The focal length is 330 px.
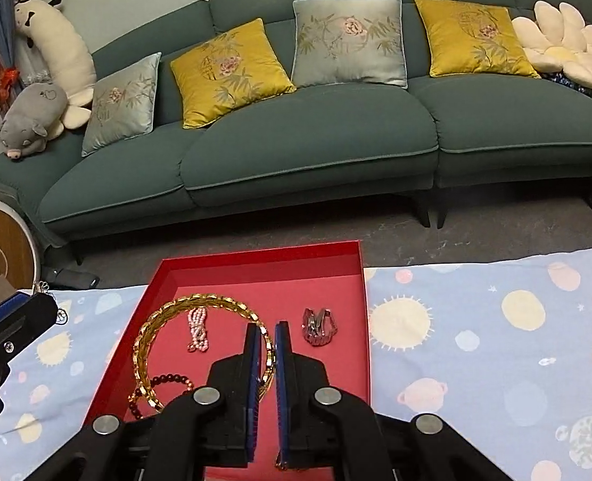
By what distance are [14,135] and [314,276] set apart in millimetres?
1322

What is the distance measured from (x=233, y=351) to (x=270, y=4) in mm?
1378

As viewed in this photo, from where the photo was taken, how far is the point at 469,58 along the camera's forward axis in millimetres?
886

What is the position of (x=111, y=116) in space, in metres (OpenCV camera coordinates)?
(-0.764, -0.529, 1.146)

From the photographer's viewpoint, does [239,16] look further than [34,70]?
No

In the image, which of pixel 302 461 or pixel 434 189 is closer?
pixel 302 461

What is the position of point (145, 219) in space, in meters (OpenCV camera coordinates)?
(-0.500, -0.071, 1.008)

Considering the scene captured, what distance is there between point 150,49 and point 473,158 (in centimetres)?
142.0

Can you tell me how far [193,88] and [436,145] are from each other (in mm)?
871

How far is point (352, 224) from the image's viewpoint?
3.571 ft

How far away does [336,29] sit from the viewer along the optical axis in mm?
982

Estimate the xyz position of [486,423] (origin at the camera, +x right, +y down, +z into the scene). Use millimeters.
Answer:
(157, 144, 201)

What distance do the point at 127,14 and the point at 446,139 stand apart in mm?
1621

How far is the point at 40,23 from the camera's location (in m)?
1.095

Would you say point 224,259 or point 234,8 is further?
point 234,8

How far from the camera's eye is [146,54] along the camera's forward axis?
125.6 centimetres

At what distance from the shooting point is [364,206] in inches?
45.13

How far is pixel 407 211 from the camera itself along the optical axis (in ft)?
3.537

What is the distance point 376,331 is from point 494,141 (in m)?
0.682

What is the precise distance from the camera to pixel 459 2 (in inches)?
36.12

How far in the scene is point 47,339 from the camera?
1.193 ft

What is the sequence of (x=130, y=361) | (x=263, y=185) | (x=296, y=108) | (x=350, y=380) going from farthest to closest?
(x=296, y=108) > (x=263, y=185) > (x=130, y=361) > (x=350, y=380)

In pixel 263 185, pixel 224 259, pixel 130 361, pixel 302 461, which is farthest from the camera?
pixel 263 185
